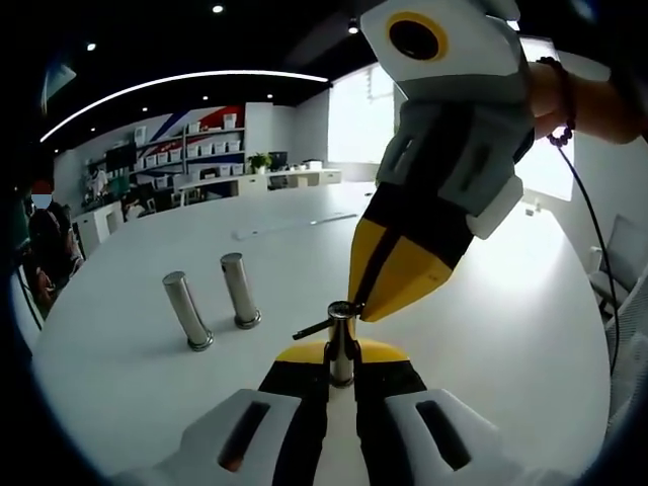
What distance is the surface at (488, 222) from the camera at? 0.073 metres from the camera.
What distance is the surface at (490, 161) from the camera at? 0.068 metres from the camera.
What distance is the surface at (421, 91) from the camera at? 0.090 metres from the camera.
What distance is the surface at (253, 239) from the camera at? 0.374 metres from the camera.
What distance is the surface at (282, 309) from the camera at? 0.198 metres from the camera.
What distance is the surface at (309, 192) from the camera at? 0.899 metres from the camera.
